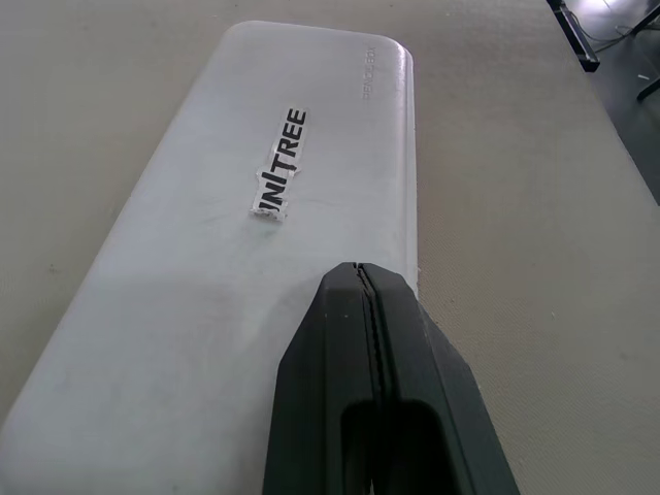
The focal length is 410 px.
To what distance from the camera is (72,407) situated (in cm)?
8.4

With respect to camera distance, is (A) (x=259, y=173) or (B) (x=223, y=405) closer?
(B) (x=223, y=405)

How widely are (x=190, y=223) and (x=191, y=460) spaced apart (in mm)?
59

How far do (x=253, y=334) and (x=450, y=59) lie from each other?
19.3cm

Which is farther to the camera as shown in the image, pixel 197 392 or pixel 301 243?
pixel 301 243

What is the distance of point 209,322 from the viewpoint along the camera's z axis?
3.79 inches

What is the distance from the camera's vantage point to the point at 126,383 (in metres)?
0.087

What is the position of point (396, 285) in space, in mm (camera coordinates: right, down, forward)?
(13, 7, 78)

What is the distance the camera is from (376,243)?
0.369 feet

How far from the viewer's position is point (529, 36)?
24.6 cm

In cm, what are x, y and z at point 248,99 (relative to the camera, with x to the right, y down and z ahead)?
(-2.8, -5.2, 14.1)

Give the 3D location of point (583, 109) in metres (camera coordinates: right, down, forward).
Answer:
(0.134, -0.073, 0.209)

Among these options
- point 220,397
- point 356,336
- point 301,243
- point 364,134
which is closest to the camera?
point 356,336

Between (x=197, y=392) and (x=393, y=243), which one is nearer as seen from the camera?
(x=197, y=392)

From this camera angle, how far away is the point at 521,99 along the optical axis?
0.206 meters

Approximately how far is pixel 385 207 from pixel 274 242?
35mm

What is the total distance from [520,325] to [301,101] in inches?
4.20

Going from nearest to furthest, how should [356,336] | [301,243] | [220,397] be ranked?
[356,336], [220,397], [301,243]

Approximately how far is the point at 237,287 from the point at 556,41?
26.0 cm

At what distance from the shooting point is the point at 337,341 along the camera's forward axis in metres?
0.064

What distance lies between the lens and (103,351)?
0.298 feet

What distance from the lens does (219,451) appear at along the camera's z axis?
0.080 metres

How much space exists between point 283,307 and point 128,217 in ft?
0.176
